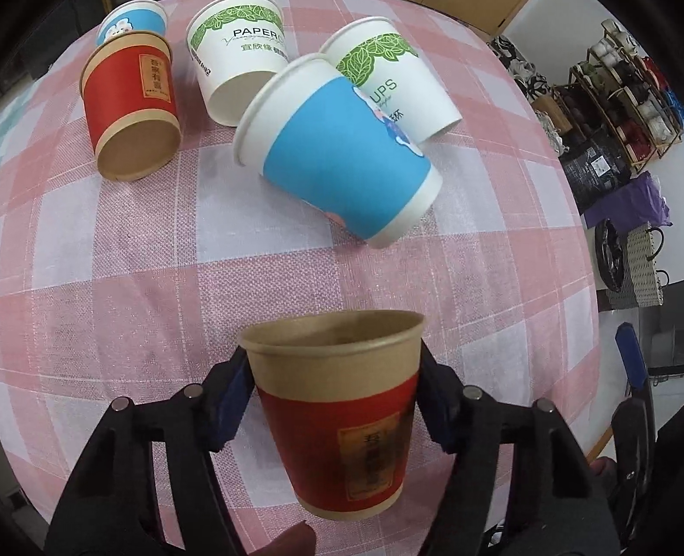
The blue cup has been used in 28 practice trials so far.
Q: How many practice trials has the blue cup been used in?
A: 28 trials
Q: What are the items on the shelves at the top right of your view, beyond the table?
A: They look like shoes on a rack
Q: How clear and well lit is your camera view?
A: The view is reasonably bright and mostly clear, with dark edges around the corners.
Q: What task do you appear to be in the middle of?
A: I seem to be picking up or moving paper cups on a table.
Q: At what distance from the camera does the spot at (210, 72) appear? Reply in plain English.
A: Looks like 9.0 cm.
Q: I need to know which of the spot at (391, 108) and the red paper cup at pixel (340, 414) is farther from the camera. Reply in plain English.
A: The spot at (391, 108) is deeper.
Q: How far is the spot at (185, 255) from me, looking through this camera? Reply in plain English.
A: Around 11.9 cm.
